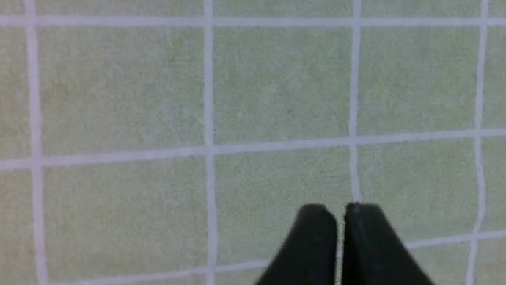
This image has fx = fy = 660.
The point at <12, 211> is 0.0 inches above the table.
